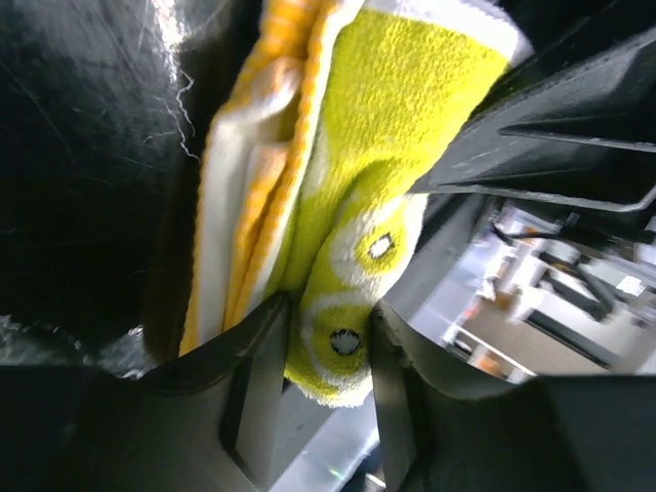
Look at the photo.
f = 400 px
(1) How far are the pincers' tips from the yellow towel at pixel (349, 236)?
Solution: roughly 1.7in
